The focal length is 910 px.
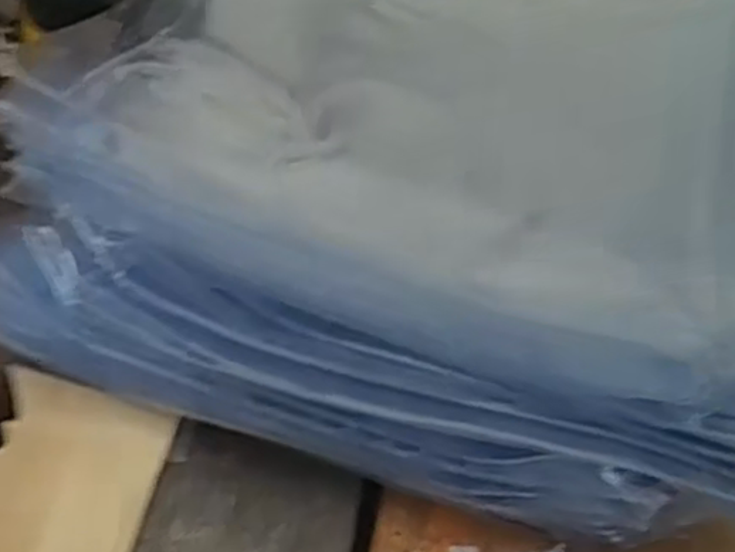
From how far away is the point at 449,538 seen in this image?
363 millimetres

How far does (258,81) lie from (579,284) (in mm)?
157

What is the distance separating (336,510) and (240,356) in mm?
72

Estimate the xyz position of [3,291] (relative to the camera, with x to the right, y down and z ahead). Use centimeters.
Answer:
(-14.5, 0.6, 34.9)

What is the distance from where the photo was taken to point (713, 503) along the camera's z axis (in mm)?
337

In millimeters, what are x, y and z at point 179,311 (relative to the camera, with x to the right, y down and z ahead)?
(-74, 14, 352)

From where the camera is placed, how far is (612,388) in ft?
1.13

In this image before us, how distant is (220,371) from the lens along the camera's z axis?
1.153 ft

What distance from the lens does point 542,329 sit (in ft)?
1.14

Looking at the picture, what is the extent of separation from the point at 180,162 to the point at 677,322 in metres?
0.19

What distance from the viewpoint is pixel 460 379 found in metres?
0.35

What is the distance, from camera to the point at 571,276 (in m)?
0.35

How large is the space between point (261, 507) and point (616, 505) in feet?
0.44

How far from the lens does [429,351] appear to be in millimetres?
353

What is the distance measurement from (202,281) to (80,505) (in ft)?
0.32

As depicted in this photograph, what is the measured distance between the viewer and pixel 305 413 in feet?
1.15

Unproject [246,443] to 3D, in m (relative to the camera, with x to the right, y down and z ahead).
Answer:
(-0.050, 0.069, 0.364)

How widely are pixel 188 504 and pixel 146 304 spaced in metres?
0.08
